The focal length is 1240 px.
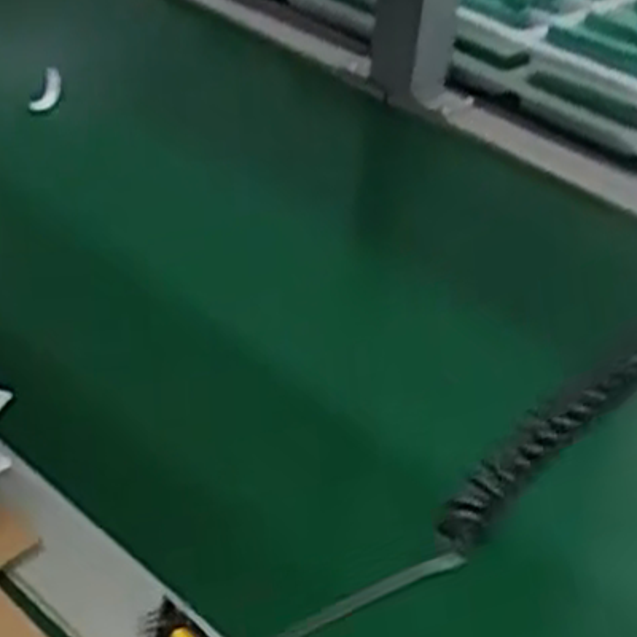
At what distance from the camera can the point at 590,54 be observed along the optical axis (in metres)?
0.835

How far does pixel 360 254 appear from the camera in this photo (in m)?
0.982

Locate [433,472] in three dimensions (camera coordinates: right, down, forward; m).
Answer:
(0.068, 0.090, 0.722)

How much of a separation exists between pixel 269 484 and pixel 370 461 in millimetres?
59

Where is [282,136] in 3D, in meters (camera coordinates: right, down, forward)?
(-0.026, -0.135, 0.941)

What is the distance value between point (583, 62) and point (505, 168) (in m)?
0.086

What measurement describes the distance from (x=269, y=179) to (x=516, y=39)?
0.215 m

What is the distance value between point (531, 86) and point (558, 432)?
67.1 cm

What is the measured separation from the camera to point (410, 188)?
0.924 metres

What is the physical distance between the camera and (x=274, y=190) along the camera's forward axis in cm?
95.5

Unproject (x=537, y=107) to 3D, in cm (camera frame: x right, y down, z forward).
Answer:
(14.7, -14.1, 84.6)

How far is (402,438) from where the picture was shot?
0.701 m

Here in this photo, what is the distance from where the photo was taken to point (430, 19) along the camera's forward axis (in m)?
0.837

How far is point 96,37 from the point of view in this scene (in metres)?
1.073

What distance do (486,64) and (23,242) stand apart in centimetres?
32.7

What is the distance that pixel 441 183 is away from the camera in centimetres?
90.6

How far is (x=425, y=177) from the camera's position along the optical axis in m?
0.910

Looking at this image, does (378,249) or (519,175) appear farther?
(378,249)

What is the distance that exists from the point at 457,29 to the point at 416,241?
17.6cm
